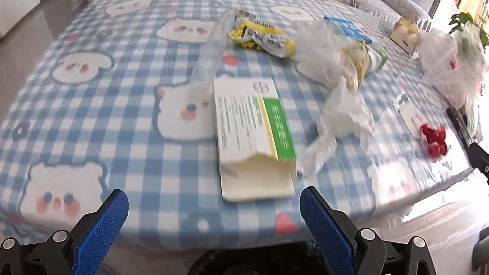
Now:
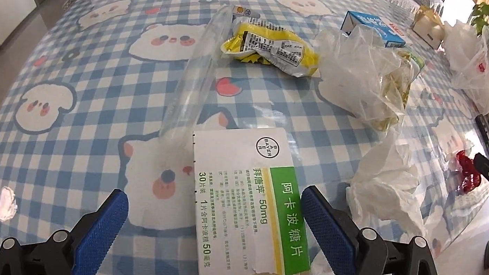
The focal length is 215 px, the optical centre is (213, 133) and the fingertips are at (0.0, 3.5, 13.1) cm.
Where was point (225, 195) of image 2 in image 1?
[234, 109]
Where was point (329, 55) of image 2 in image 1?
[303, 41]
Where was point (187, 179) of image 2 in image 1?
[205, 110]
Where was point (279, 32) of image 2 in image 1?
[269, 28]
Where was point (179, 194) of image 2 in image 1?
[200, 118]
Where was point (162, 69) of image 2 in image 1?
[184, 46]
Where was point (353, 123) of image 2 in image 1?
[322, 89]
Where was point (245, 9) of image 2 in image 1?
[245, 12]
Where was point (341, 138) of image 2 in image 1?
[312, 97]
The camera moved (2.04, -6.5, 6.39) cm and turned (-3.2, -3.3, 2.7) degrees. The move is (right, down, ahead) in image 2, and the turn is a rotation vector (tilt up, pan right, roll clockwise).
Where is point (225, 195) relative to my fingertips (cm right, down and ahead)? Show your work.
Same point in image 1: (234, 109)
Lens distortion: small
Corrected for the turn = (234, 109) rotated by (3.2, 3.3, -2.7) degrees = (245, 95)
Shift in y = 95 - 195 = -100 px
Pixels from centre = 95 - 133 = -38 px
Depth = (focal length × move down - pixels from centre × move ahead) / shift = (215 × (-6.5) - (-38) × 6.39) / (-100) = (-1397.5 - (-242.82)) / (-100) = -1154.68 / (-100) = 11.5 cm
Right of the camera ≈ 0.7 cm
Down from the camera ≈ 3.5 cm
From the fingertips = (right, down, depth) - fingertips = (0.7, 3.5, 11.5) - (0.0, 3.5, 13.1) = (0.7, 0.0, -1.6) cm
Would the fingertips close on that exact spot? yes
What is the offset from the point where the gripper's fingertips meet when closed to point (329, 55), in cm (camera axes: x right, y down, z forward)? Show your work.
Same point in image 1: (303, 41)
Lens distortion: too large to triangulate
Estimated depth ≈ 14.1 cm
Right of the camera ≈ 9.0 cm
Down from the camera ≈ -6.1 cm
From the fingertips = (right, down, depth) - fingertips = (9.0, -6.1, 14.1) - (0.0, 3.5, 13.1) = (9.0, -9.6, 1.0) cm
Would the fingertips close on that exact spot? no
